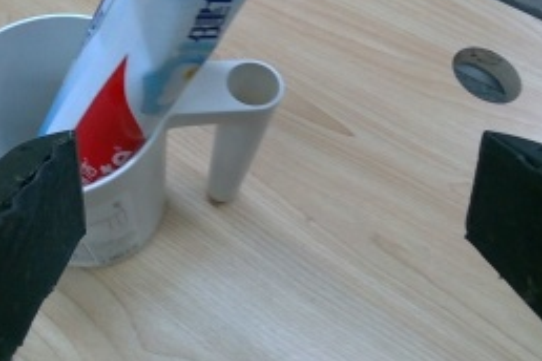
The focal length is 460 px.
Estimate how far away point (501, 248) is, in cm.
8.5
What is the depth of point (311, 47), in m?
0.313
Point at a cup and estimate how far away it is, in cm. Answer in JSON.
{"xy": [124, 215], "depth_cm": 17.1}
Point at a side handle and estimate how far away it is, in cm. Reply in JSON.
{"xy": [240, 95], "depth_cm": 17.3}
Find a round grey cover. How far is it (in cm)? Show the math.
Position in the image: (488, 74)
Edge pixels: (455, 59), (520, 92)
Apparent size = sqrt((520 - 455)^2 + (92 - 59)^2) = 73 px
Actual size ≈ 4.9 cm
Depth = focal length * actual size / apparent size = 460 * 4.9 / 73 = 30.9 cm
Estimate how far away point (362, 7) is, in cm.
34.0
